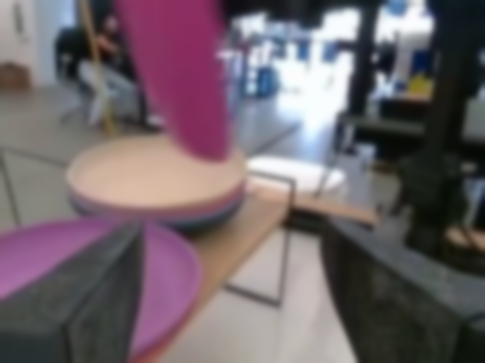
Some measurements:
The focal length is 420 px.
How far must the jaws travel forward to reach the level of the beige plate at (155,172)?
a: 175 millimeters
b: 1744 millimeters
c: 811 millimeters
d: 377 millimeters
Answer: d
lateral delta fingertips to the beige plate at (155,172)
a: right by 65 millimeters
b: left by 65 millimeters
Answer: b
